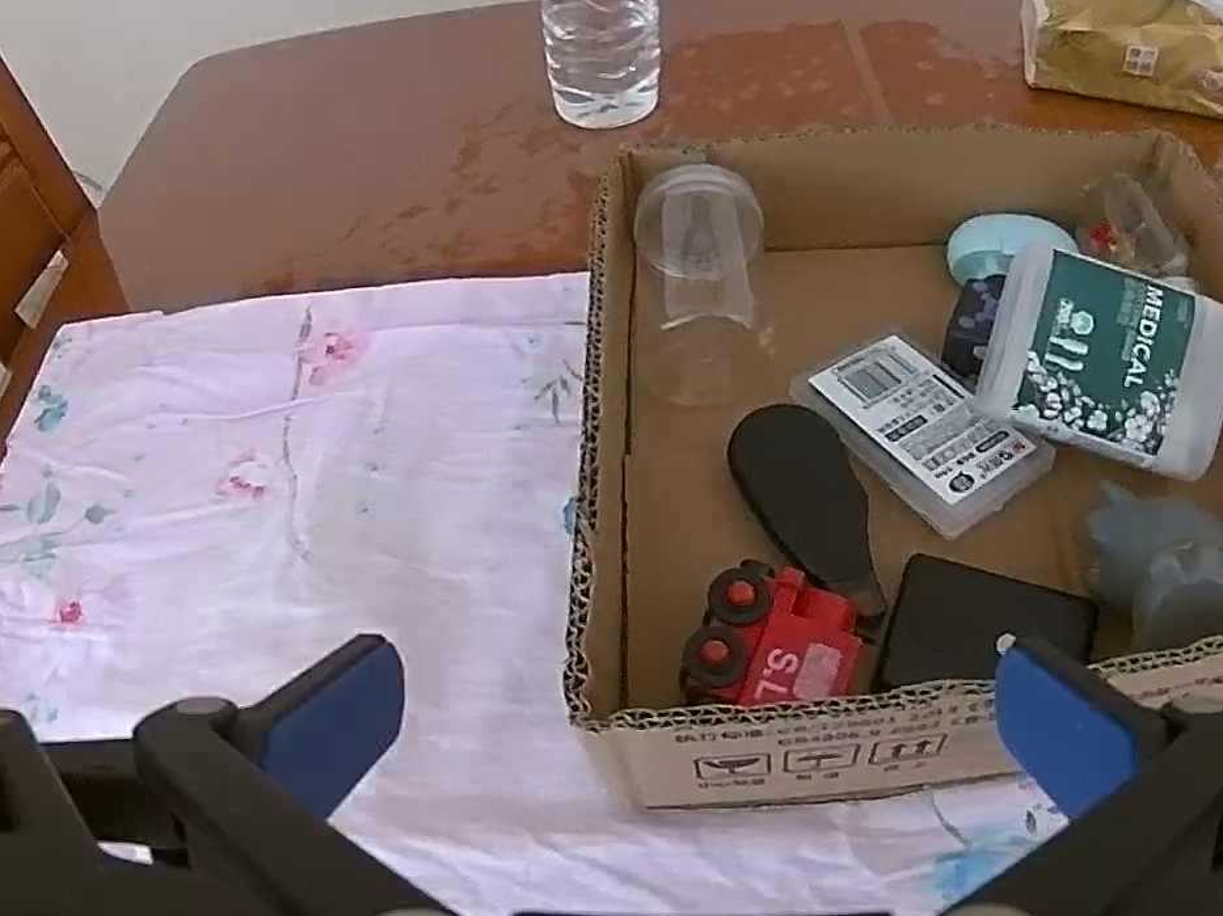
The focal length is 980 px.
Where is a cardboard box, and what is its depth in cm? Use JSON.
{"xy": [860, 212], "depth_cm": 41.9}
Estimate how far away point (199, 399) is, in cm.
40.6
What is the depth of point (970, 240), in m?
0.403
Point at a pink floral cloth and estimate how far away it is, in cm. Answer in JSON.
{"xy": [220, 490], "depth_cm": 37.4}
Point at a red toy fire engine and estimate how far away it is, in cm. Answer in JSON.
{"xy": [774, 638], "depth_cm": 28.1}
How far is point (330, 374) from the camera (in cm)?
41.1
